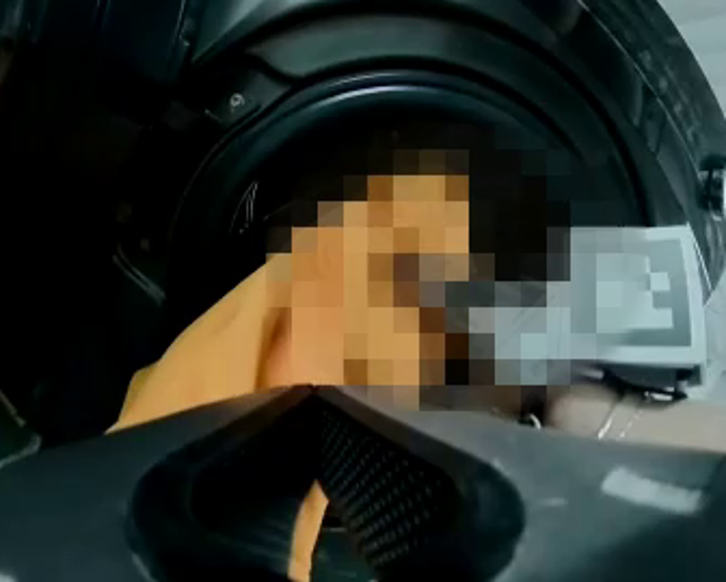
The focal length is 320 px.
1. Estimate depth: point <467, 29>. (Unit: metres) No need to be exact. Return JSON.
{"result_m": 0.18}
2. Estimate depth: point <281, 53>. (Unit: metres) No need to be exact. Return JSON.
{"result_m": 0.18}
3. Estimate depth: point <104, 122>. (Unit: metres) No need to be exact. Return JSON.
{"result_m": 0.13}
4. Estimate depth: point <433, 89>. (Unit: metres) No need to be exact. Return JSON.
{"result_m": 0.20}
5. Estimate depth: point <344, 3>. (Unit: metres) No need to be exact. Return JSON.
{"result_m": 0.16}
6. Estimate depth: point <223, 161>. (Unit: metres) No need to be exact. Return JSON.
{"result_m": 0.21}
